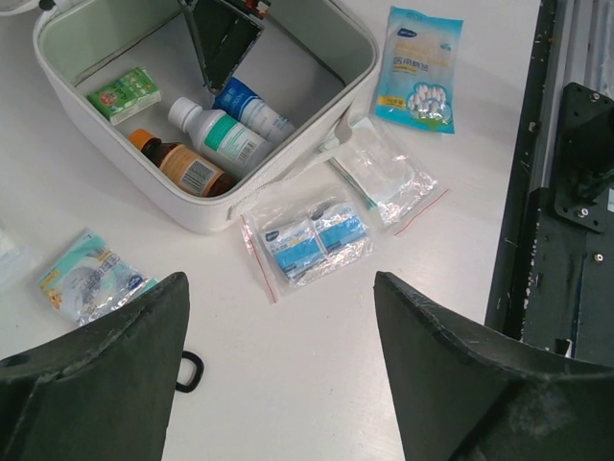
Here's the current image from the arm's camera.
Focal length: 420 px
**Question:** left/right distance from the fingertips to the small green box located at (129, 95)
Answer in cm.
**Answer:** Looks like 14.6 cm left.

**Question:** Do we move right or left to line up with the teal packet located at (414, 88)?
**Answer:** Going by the photo, right.

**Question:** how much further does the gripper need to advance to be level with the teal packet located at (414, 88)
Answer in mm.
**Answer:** 349 mm along the approach axis.

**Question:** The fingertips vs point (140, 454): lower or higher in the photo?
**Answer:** The fingertips are higher in the photo.

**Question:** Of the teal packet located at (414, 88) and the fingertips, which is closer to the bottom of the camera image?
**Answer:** The fingertips are closer to the bottom edge than the teal packet located at (414, 88).

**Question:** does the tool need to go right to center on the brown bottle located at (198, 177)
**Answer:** no

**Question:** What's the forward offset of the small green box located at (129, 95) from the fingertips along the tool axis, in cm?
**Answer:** That'd be 26.8 cm.

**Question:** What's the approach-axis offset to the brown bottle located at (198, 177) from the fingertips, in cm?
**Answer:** About 18.3 cm, forward only.

